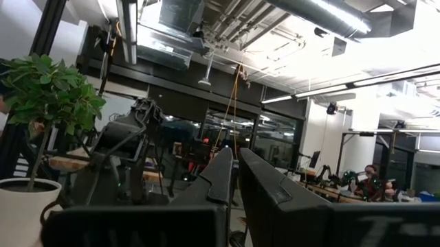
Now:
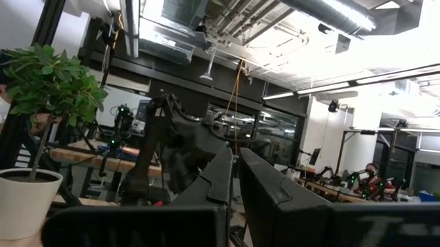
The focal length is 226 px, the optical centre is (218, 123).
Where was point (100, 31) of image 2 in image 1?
[97, 39]
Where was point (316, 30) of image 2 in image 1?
[312, 34]
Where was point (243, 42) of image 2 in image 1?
[241, 46]
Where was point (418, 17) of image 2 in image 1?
[412, 19]
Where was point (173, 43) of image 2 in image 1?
[171, 49]
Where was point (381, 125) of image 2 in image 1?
[379, 127]
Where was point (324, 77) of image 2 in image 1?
[321, 80]
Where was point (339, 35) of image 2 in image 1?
[335, 38]
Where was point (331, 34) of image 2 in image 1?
[327, 37]
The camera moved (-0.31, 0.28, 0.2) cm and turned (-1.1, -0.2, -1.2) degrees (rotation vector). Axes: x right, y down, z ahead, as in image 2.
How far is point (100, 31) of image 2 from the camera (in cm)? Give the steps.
In image 1: (97, 39)
Lens distortion: small
With the camera's turn undone = (97, 39) rotated by (1.1, 0.2, 1.2) degrees = (99, 32)
Shift in x = 99 − 100 = -1 px, too small to triangulate
Estimated depth ≈ 338.9 cm
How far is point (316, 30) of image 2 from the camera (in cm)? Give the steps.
In image 1: (312, 34)
Lens distortion: small
With the camera's turn undone = (312, 34) rotated by (1.1, 0.2, 1.2) degrees = (316, 31)
Shift in y = 31 − 30 = 1 px, too small to triangulate
Estimated depth ≈ 330.8 cm
